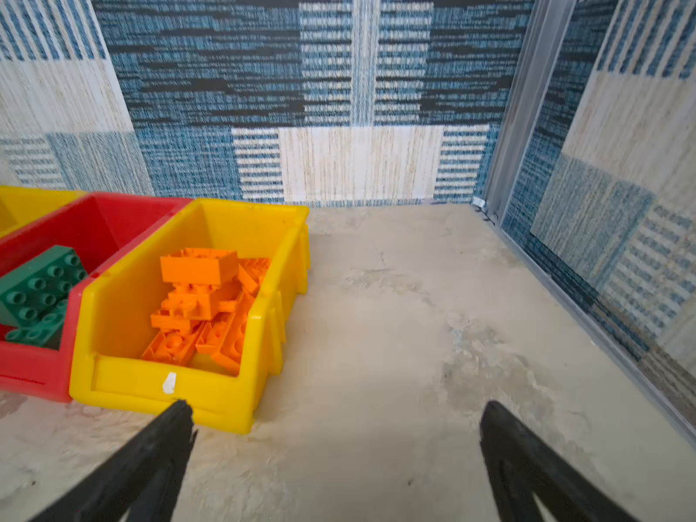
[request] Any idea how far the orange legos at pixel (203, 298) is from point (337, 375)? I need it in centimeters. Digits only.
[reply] 11.6
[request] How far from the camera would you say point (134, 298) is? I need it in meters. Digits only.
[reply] 0.210
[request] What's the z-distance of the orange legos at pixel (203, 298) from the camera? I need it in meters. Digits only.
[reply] 0.216
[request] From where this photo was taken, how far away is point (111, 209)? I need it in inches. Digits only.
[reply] 12.0
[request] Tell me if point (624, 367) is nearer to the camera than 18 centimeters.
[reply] No.
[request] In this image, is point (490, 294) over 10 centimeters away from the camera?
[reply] Yes.
